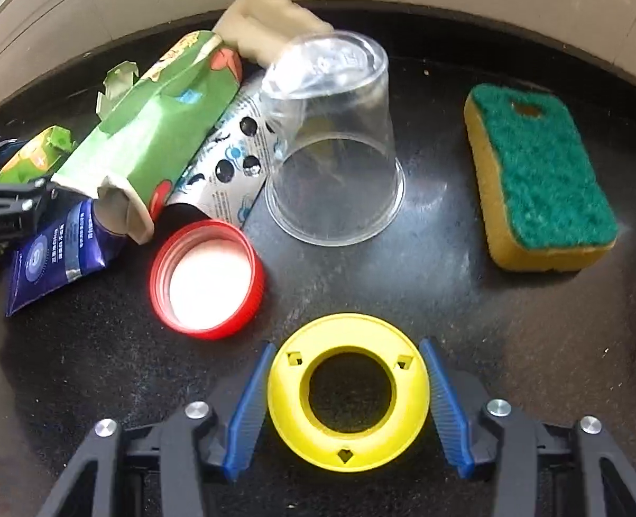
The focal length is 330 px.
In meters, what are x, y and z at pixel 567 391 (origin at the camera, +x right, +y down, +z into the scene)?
(0.110, 0.060, 0.105)

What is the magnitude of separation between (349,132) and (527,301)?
10.7cm

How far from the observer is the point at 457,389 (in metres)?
0.083

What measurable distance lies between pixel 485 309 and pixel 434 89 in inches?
5.68

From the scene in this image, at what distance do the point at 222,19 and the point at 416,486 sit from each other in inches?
10.87

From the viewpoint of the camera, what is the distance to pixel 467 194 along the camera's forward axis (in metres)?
0.148

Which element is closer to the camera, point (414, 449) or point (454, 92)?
point (414, 449)

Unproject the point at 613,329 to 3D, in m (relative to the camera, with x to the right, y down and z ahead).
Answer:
(0.147, 0.035, 0.110)

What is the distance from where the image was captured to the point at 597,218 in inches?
4.05

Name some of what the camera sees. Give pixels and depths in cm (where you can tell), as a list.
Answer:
- yellow ring (347, 391)
- black counter (611, 344): 10.8 cm

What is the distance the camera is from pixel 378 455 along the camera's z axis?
3.74 inches

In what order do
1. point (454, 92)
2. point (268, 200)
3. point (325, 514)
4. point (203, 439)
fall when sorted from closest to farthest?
point (203, 439), point (325, 514), point (268, 200), point (454, 92)

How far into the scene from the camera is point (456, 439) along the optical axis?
2.68 inches

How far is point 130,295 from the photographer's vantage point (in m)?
0.148

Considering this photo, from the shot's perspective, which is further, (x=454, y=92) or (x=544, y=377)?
(x=454, y=92)

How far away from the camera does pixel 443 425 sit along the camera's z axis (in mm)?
80

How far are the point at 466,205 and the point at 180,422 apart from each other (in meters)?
0.148

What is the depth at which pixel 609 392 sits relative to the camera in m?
0.099
